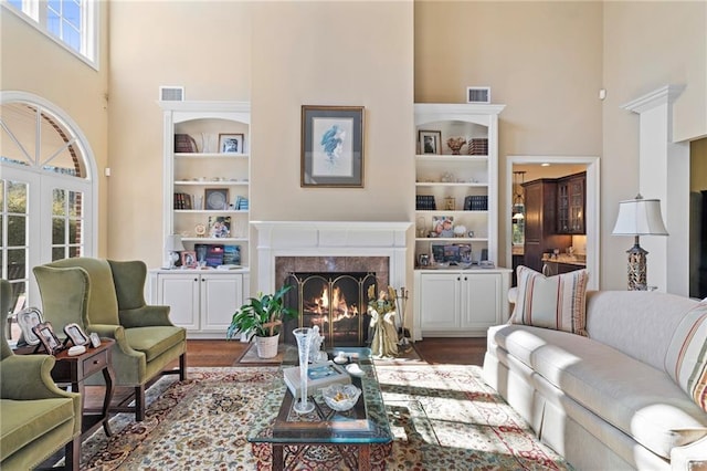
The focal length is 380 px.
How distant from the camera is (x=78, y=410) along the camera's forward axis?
79.1 inches

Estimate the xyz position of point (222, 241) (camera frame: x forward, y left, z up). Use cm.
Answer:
(505, 172, -8)

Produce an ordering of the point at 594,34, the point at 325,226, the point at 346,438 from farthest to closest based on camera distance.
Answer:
the point at 594,34 → the point at 325,226 → the point at 346,438

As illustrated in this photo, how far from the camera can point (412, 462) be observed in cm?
217

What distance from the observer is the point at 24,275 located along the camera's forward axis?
3758 mm

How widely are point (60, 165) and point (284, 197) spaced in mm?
2459

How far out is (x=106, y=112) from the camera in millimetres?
4949

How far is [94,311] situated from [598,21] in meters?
6.80

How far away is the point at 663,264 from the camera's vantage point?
4211 millimetres

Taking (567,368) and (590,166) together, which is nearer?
(567,368)

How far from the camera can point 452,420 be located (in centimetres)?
265

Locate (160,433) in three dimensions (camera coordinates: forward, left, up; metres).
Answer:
(2.48, 1.24, -1.28)

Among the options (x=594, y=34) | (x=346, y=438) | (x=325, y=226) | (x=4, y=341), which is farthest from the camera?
(x=594, y=34)

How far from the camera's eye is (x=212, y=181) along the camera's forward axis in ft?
15.9

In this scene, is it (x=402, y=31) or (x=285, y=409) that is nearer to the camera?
(x=285, y=409)

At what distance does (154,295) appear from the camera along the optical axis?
4582mm

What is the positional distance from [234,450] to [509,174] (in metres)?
4.60

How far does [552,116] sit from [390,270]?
317 centimetres

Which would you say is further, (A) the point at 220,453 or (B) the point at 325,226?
(B) the point at 325,226

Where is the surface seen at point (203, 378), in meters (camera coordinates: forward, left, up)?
(3.43, 1.34, -1.28)

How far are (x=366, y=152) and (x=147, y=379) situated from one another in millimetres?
3149

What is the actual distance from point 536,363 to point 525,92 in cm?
406

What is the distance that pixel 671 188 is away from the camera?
4223 millimetres
